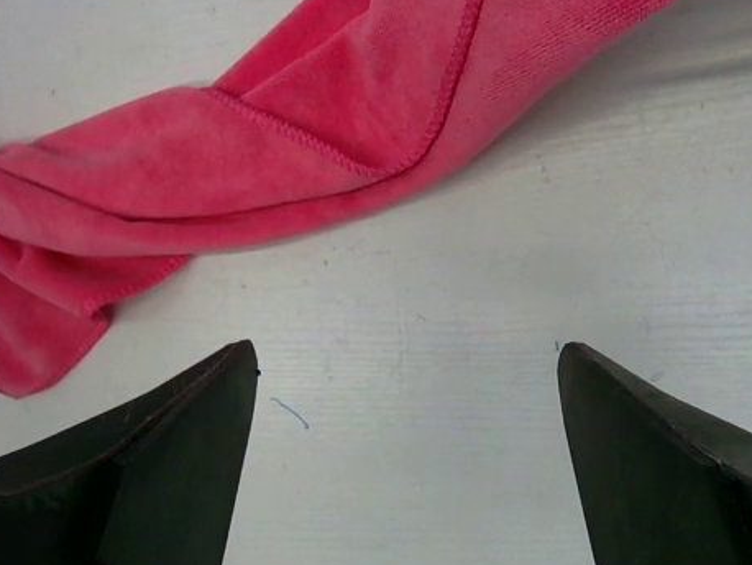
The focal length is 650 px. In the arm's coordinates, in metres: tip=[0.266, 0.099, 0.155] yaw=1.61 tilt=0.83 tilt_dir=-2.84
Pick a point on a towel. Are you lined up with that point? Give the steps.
Towel: at (286, 124)
Going straight down, the gripper lands at: (499, 294)
Error right in the picture ≈ -0.091 m
Error up in the picture ≈ 0.075 m
Picture right, in the arm's axes = (cos(yaw), sin(yaw)) = (cos(1.61), sin(1.61)) = (-0.039, 0.999)
Picture up, in the arm's axes = (-sin(yaw), cos(yaw)) = (-0.999, -0.039)
Move = error right × picture right + error up × picture up = -0.091 × (-0.039, 0.999) + 0.075 × (-0.999, -0.039) = (-0.071, -0.094) m
New position = tip + move = (0.266, 0.099) + (-0.071, -0.094) = (0.195, 0.005) m
Distance to move = √((-0.071)² + (-0.094)²) = 0.118 m
Lined up (within 0.02 m)? 0.118 ≥ 0.02, so no
